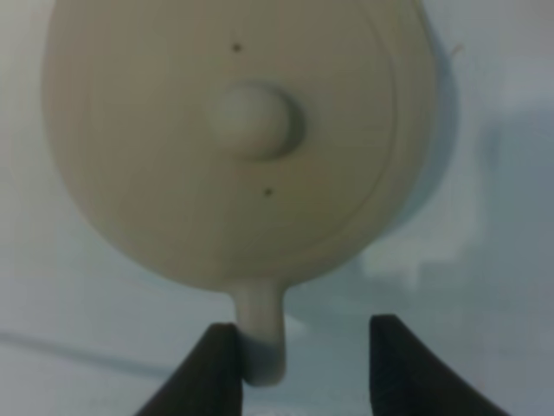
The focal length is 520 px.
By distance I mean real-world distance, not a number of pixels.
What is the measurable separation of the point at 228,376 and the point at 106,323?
7.9cm

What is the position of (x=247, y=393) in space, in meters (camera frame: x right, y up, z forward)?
(-0.009, -0.062, 0.178)

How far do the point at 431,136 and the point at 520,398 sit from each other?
0.332 feet

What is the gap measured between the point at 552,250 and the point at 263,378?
111 millimetres

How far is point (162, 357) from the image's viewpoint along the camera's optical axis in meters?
0.172

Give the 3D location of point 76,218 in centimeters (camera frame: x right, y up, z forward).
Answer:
(-6.0, -0.2, 15.8)

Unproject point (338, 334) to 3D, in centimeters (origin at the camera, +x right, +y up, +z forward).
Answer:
(2.1, -4.1, 17.4)

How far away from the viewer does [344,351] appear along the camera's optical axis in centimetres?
17.6

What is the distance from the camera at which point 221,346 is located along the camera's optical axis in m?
0.102

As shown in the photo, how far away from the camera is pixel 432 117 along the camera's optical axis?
152mm

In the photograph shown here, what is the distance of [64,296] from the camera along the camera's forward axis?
0.164 metres

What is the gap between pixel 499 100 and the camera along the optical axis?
6.25 inches

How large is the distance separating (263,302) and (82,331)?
0.251 ft

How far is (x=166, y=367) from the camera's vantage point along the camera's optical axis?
0.567ft

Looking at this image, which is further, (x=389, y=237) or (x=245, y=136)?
(x=389, y=237)

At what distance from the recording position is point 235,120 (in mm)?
126

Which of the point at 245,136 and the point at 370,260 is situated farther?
the point at 370,260

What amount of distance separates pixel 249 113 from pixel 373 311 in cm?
8.3

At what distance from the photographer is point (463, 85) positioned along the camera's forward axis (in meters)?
0.157

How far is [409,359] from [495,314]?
98 mm
